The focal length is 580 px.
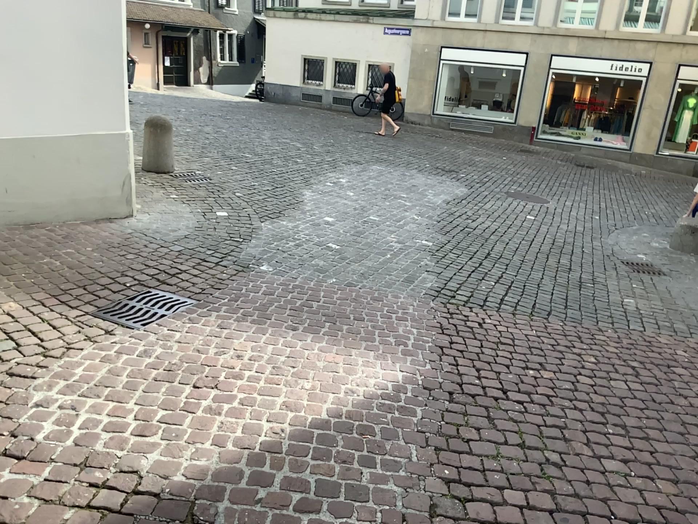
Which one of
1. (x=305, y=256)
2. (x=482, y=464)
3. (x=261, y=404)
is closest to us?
(x=482, y=464)

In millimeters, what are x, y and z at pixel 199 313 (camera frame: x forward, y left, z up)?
(3443, 860, -307)

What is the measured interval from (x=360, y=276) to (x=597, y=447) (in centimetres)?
228

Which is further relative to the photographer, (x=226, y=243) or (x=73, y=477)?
(x=226, y=243)

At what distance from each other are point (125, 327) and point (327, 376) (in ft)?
3.82

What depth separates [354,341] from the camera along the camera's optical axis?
337 cm

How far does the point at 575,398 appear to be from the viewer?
3037mm

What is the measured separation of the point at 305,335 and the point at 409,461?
1.19 meters

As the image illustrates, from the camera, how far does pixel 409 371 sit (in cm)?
310

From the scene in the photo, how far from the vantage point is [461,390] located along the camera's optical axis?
297 cm

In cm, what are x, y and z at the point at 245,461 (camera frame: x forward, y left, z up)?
(219, 37, -75)

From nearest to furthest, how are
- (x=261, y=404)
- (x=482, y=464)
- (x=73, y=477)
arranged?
1. (x=73, y=477)
2. (x=482, y=464)
3. (x=261, y=404)

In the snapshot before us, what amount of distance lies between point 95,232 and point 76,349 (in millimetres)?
1945

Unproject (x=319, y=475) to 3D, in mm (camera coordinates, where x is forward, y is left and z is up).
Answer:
(2172, 91, -799)

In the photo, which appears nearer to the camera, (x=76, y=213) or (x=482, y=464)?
(x=482, y=464)

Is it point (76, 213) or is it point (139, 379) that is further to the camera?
point (76, 213)

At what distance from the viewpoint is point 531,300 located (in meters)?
4.47

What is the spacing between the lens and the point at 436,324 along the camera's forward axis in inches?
148

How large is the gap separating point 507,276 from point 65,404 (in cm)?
358

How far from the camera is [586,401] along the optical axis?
302 cm

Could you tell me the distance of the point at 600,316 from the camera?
4.34 metres

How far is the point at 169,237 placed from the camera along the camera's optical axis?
4742mm

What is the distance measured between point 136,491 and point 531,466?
1556 millimetres
